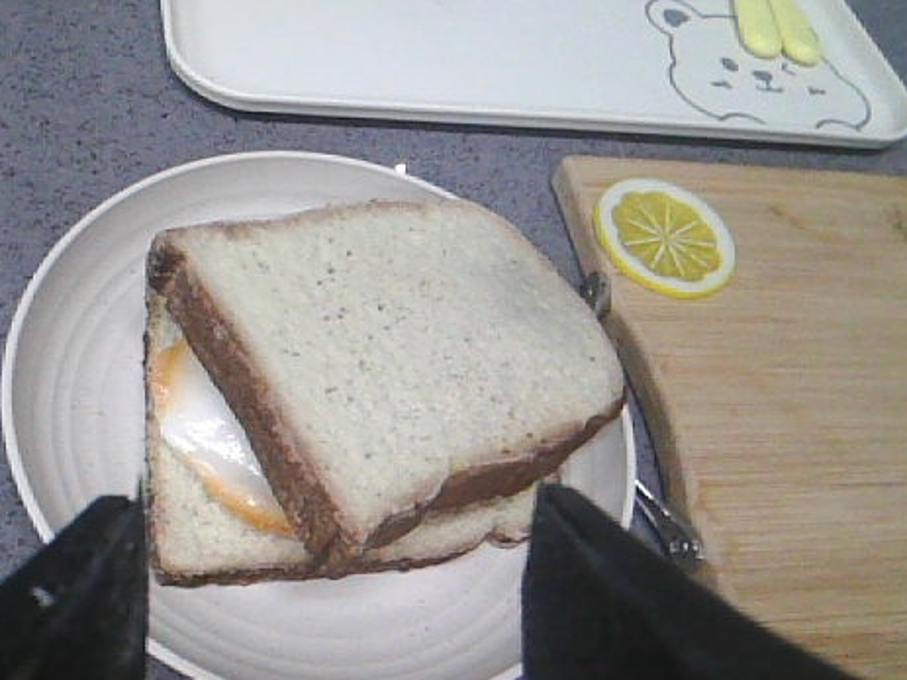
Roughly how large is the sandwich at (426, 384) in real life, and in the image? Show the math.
Real size ≈ 15.0 cm
Opposite edges: (148, 402), (621, 373)
Size in the image = √((621 − 148)² + (402 − 373)²) = 474 px
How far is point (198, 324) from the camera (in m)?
0.270
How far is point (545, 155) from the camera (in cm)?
42.7
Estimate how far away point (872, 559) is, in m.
0.322
